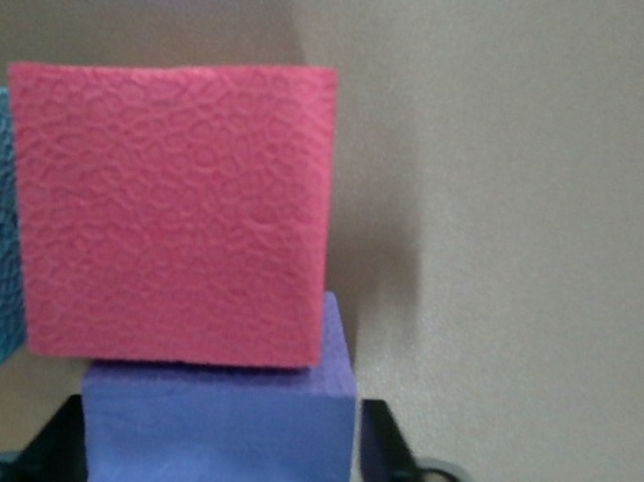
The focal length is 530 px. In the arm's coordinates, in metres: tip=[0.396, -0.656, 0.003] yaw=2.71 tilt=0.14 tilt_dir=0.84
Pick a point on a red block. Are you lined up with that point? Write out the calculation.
Red block: at (169, 215)
Spot straight below the gripper: (228, 434)
Offset right in the image: about -0.003 m
Offset up in the image: about 0.079 m
Image right, in the arm's axes = (cos(yaw), sin(yaw)) = (cos(2.71), sin(2.71)) = (-0.908, 0.418)
Image up, in the arm's axes = (-sin(yaw), cos(yaw)) = (-0.418, -0.908)
Move = offset right * image right + offset up * image up = -0.003 * (-0.908, 0.418) + 0.079 * (-0.418, -0.908) = (-0.030, -0.073) m
Goal = tip + move = (0.396, -0.656) + (-0.030, -0.073) = (0.366, -0.729) m
Distance to move = sqrt((-0.030)^2 + (-0.073)^2) = 0.079 m
Lined up (within 0.02 m)? 0.079 >= 0.02, so no
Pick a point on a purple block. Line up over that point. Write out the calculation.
Purple block: at (217, 447)
Spot straight below the gripper: (228, 434)
Offset right in the image: about 0.003 m
Offset up in the image: about 0.025 m (as if seen from straight overhead; perspective puts the point's pixel below the landing spot)
Image right, in the arm's axes = (cos(yaw), sin(yaw)) = (cos(2.71), sin(2.71)) = (-0.908, 0.418)
Image up, in the arm's axes = (-sin(yaw), cos(yaw)) = (-0.418, -0.908)
Move = offset right * image right + offset up * image up = 0.003 * (-0.908, 0.418) + 0.025 * (-0.418, -0.908) = (-0.013, -0.021) m
Goal = tip + move = (0.396, -0.656) + (-0.013, -0.021) = (0.383, -0.677) m
Distance to move = sqrt((-0.013)^2 + (-0.021)^2) = 0.025 m
Lined up to begin with (within 0.02 m)? 0.025 >= 0.02, so no
